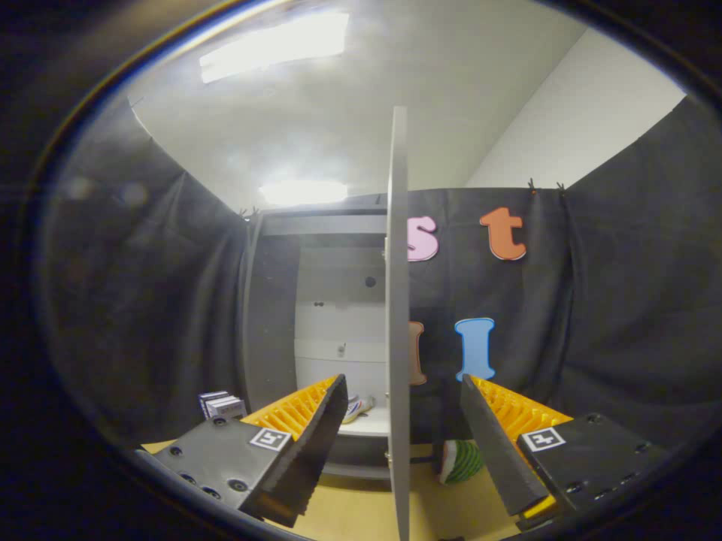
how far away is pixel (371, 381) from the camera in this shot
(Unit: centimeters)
Around 73.7 centimeters.
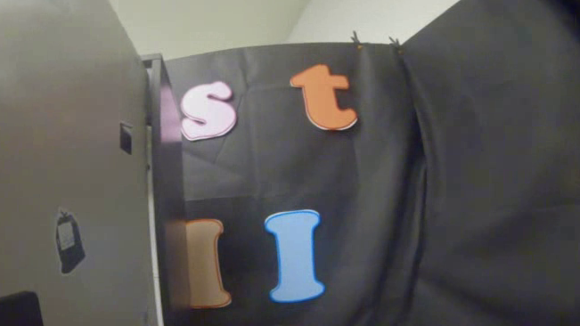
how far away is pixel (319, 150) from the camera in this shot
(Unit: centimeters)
Around 87.8 centimeters.
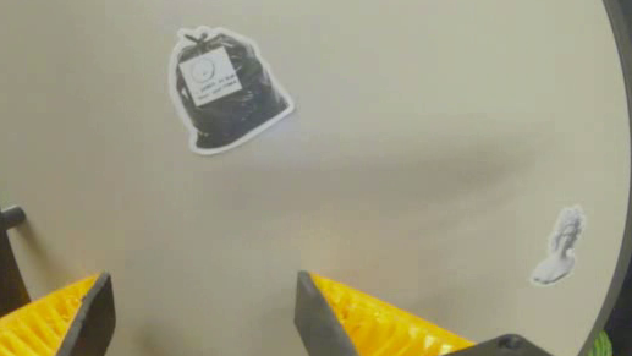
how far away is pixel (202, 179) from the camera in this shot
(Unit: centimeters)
Around 16.0 centimeters.
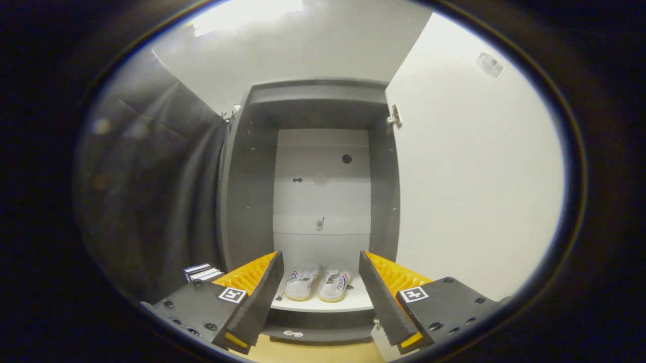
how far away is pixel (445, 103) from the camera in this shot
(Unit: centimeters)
Around 15.8 centimeters.
